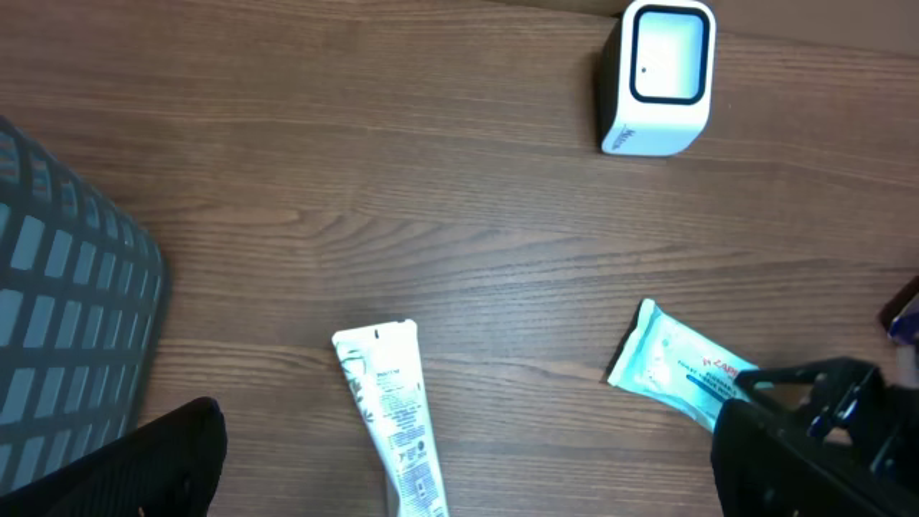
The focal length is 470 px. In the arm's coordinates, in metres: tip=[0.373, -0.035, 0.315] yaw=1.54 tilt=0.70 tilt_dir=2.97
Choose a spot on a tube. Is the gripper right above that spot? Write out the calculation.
Tube: at (375, 349)
Going straight down, the gripper lands at: (415, 385)
Gap right in the picture ≈ -0.034 m
Gap up in the picture ≈ 0.028 m
Picture right, in the arm's axes = (cos(yaw), sin(yaw)) = (cos(1.54), sin(1.54)) = (0.031, 1.000)
Picture up, in the arm's axes = (-sin(yaw), cos(yaw)) = (-1.000, 0.031)
Move = gap right · picture right + gap up · picture up = -0.034 · (0.031, 1.000) + 0.028 · (-1.000, 0.031) = (-0.029, -0.033) m
Target = tip + move = (0.373, -0.035) + (-0.029, -0.033) = (0.344, -0.068) m
Distance to move = √((-0.029)² + (-0.033)²) = 0.044 m
Lined up (within 0.02 m)? 0.044 ≥ 0.02, so no
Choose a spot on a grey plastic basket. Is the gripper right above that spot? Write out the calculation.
Grey plastic basket: at (84, 279)
Going straight down, the gripper lands at: (415, 385)
Gap right in the picture ≈ -0.197 m
Gap up in the picture ≈ 0.059 m
Picture right, in the arm's axes = (cos(yaw), sin(yaw)) = (cos(1.54), sin(1.54)) = (0.031, 1.000)
Picture up, in the arm's axes = (-sin(yaw), cos(yaw)) = (-1.000, 0.031)
Move = gap right · picture right + gap up · picture up = -0.197 · (0.031, 1.000) + 0.059 · (-1.000, 0.031) = (-0.065, -0.195) m
Target = tip + move = (0.373, -0.035) + (-0.065, -0.195) = (0.308, -0.230) m
Distance to move = √((-0.065)² + (-0.195)²) = 0.206 m
Lined up (within 0.02 m)? 0.206 ≥ 0.02, so no
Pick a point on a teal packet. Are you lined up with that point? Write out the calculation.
Teal packet: at (675, 368)
Going straight down, the gripper lands at: (415, 385)
Gap right in the picture ≈ 0.227 m
Gap up in the picture ≈ 0.016 m
Picture right, in the arm's axes = (cos(yaw), sin(yaw)) = (cos(1.54), sin(1.54)) = (0.031, 1.000)
Picture up, in the arm's axes = (-sin(yaw), cos(yaw)) = (-1.000, 0.031)
Move = gap right · picture right + gap up · picture up = 0.227 · (0.031, 1.000) + 0.016 · (-1.000, 0.031) = (-0.009, 0.227) m
Target = tip + move = (0.373, -0.035) + (-0.009, 0.227) = (0.364, 0.192) m
Distance to move = √((-0.009)² + 0.227²) = 0.227 m
Lined up (within 0.02 m)? 0.227 ≥ 0.02, so no
